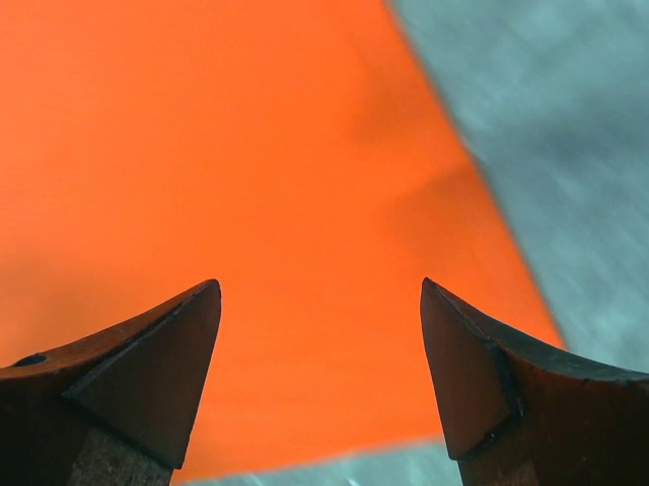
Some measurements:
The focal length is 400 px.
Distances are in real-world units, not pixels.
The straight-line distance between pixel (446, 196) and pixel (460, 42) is 76 mm.
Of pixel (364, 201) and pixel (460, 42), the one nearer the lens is pixel (460, 42).
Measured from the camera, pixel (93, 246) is 310 mm away.
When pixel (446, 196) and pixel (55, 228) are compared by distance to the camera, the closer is pixel (446, 196).
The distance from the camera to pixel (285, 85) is 223 mm.
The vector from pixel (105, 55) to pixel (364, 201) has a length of 192 mm.
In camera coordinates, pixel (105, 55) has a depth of 254 mm.
